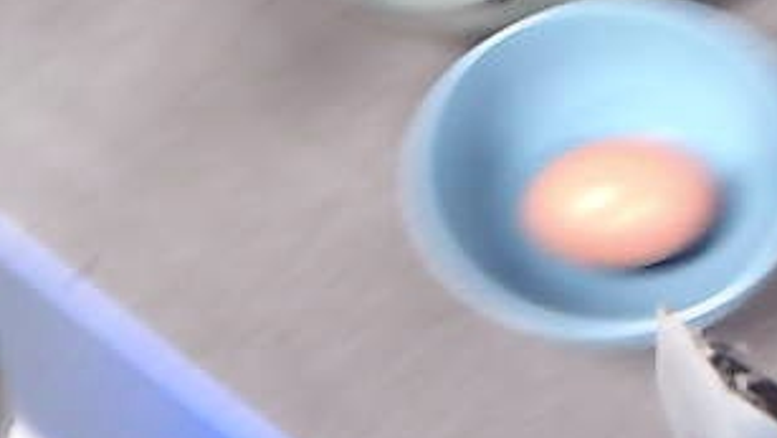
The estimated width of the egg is 4.1 cm.
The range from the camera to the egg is 36.5 cm.
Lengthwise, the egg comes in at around 6.4 cm.
